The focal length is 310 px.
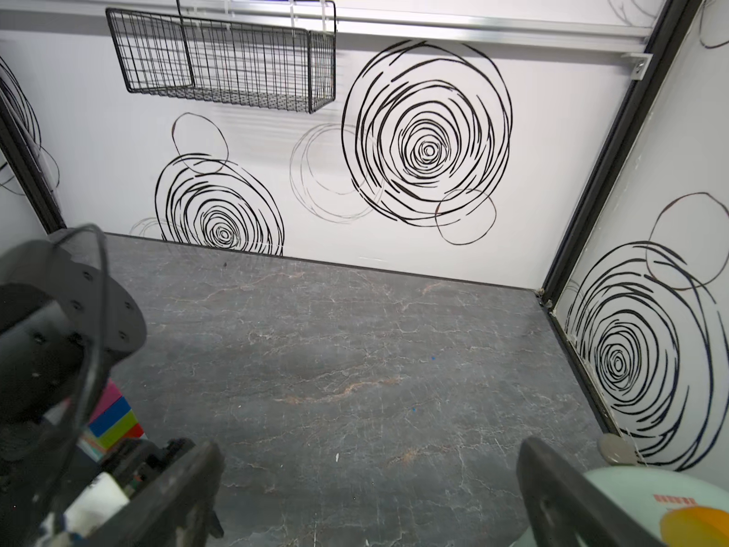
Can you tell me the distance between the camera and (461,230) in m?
0.646

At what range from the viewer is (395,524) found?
0.308m

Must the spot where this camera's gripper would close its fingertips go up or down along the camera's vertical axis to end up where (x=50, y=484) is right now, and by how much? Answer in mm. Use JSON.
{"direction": "down", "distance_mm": 54}

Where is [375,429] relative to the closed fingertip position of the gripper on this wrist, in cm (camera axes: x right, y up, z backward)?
(1.1, -13.4, -29.1)

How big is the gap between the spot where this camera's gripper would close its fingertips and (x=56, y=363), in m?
0.164

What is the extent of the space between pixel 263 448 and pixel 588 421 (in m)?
0.425

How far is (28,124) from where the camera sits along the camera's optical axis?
693 millimetres

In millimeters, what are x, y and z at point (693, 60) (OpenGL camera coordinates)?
(443, 267, -397)

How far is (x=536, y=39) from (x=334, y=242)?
493 millimetres

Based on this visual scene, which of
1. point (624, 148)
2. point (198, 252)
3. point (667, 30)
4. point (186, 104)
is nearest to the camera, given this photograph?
point (667, 30)

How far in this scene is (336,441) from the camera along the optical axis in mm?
372

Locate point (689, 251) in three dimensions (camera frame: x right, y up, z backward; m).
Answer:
(0.410, 0.025, -0.373)

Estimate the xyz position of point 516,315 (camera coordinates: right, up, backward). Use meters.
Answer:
(0.292, -0.075, -0.576)

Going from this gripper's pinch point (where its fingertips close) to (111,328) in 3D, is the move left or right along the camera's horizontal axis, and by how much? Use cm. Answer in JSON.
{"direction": "left", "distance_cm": 13.9}

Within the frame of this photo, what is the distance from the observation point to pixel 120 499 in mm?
183

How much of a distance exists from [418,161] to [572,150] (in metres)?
0.278

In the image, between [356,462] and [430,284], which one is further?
[430,284]

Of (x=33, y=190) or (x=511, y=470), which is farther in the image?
(x=33, y=190)

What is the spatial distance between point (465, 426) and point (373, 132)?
493mm

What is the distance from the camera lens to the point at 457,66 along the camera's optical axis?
0.514m

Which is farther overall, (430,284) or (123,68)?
(430,284)

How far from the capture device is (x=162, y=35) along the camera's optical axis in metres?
0.502

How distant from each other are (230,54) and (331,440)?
603 mm

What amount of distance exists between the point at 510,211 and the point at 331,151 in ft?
1.256

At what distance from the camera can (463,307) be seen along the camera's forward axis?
0.586 m

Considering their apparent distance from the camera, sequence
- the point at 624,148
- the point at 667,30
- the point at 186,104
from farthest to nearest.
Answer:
1. the point at 186,104
2. the point at 624,148
3. the point at 667,30

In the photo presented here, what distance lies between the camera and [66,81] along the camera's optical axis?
0.637 m
